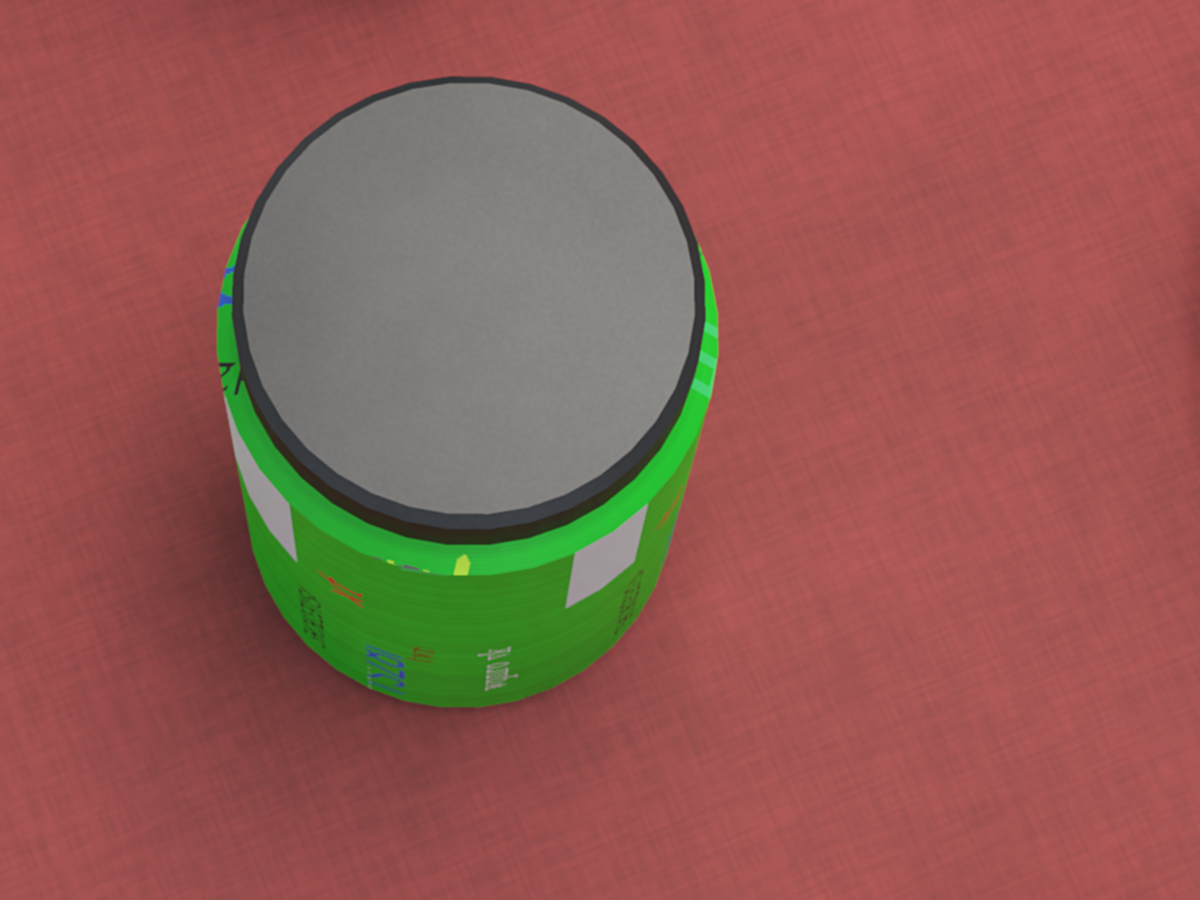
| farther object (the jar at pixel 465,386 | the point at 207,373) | The point at 207,373. |
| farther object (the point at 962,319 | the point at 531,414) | The point at 962,319. |
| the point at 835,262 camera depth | 75.2 centimetres. |
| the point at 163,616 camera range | 72.7 centimetres. |
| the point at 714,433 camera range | 74.2 centimetres. |
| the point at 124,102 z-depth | 75.4 centimetres. |
